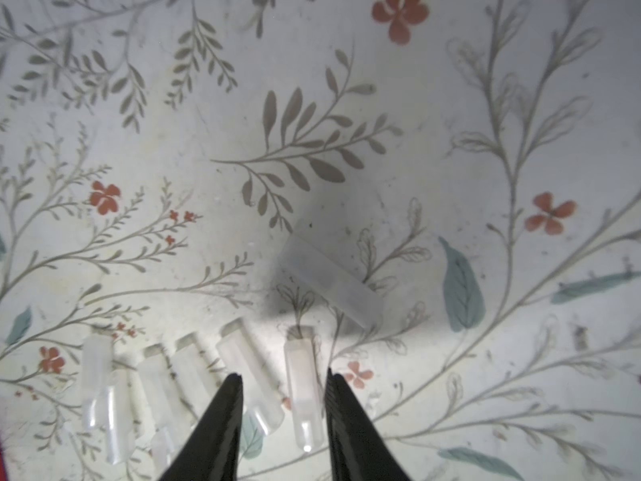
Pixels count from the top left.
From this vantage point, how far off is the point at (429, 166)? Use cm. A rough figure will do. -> That's 10 cm.
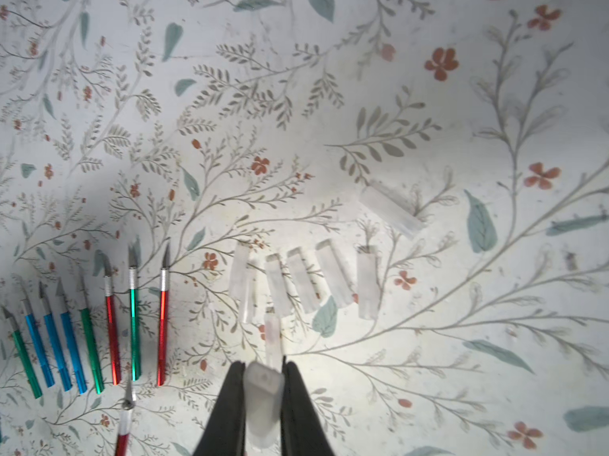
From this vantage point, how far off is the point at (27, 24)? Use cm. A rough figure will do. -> That's 26 cm.
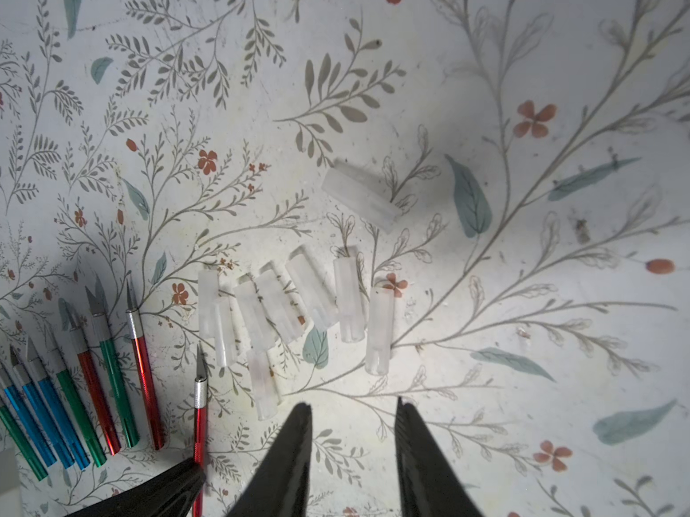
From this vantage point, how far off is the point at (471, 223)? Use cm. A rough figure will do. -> That's 13 cm.
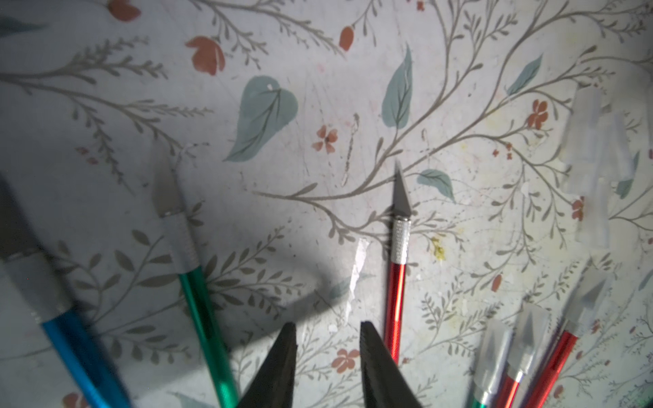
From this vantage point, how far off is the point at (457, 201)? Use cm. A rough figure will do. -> That's 12 cm.
